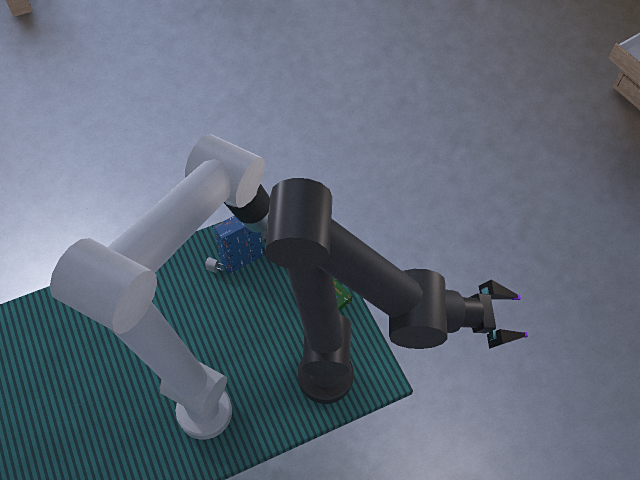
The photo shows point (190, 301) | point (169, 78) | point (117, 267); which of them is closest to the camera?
point (117, 267)

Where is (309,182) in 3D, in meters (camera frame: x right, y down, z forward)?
(-0.015, -0.083, 1.051)

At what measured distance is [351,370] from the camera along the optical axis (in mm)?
1586

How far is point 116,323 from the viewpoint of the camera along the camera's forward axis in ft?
2.917

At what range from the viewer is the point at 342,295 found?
1.686 metres

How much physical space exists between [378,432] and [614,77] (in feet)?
6.234

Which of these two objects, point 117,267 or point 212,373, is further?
point 212,373

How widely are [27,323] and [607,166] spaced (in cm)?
226.7

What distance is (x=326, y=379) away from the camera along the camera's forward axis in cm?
152.2

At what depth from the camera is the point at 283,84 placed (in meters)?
3.132

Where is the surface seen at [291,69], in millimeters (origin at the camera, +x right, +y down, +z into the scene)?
(-124, -743, 3177)

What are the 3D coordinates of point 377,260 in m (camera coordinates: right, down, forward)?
(0.087, 0.031, 1.105)

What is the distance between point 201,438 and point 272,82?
6.379ft

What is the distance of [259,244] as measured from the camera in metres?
1.715

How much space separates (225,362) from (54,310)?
1.389 ft

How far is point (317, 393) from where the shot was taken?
155.9 centimetres

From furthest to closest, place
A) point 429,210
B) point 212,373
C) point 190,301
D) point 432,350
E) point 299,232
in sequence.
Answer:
point 429,210 → point 432,350 → point 190,301 → point 212,373 → point 299,232

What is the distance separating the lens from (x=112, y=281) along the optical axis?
0.877 m

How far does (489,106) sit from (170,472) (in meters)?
2.150

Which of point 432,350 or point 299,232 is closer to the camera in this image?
point 299,232

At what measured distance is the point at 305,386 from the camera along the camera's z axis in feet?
5.139

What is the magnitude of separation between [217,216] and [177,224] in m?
1.787

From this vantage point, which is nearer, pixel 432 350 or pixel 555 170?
pixel 432 350
